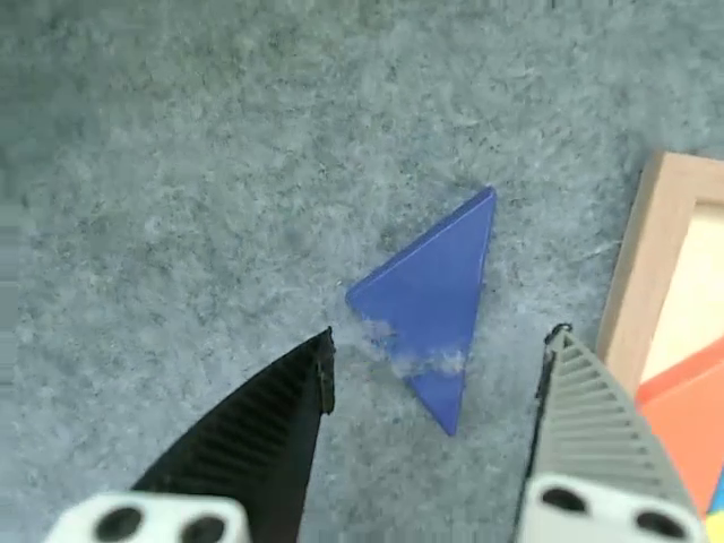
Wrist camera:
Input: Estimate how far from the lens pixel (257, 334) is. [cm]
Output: It's about 14.7 cm away.
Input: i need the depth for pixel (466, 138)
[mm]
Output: Pixel (466, 138) sits about 131 mm away.
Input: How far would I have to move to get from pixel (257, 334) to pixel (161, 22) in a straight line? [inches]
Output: About 3.4 in apart.
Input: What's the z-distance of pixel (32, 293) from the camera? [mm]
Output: That's 153 mm.
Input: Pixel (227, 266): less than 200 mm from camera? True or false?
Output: true
